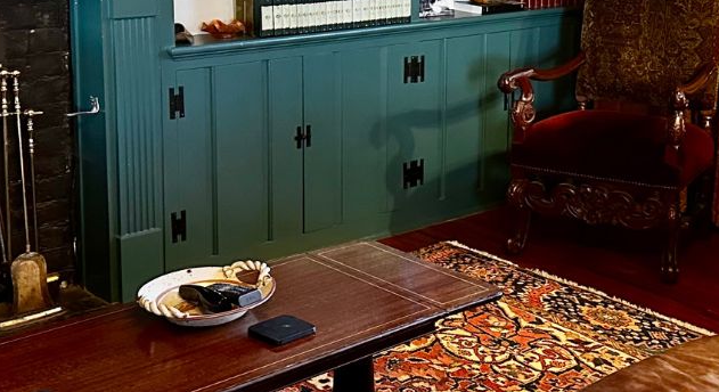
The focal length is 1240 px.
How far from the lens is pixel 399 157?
187 inches

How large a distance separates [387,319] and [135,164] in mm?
1634

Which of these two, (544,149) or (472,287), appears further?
(544,149)

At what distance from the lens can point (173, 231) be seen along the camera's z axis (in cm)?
423

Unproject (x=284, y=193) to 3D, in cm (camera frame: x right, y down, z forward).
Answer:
(-26, -1, 448)

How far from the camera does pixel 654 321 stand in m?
3.88

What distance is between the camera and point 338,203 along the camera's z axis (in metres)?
4.64

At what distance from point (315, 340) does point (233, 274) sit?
38cm

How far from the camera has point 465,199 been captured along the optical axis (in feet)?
16.5

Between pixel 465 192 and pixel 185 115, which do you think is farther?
pixel 465 192

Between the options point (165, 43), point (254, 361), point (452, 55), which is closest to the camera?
point (254, 361)

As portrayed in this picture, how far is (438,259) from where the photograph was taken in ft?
14.6

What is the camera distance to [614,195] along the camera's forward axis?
427cm

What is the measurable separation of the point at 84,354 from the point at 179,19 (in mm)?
2014

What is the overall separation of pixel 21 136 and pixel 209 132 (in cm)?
60

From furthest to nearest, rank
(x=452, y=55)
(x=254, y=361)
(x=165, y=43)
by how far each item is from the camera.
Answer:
(x=452, y=55) → (x=165, y=43) → (x=254, y=361)

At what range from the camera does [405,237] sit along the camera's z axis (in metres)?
4.79

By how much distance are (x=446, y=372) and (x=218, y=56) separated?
4.45 feet

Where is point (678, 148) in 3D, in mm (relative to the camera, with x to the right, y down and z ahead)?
(1073, -156, 4085)

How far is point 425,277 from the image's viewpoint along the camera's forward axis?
9.55ft

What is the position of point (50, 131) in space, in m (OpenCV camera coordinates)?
(-0.97, -0.21, 4.07)

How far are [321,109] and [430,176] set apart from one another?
2.00 ft
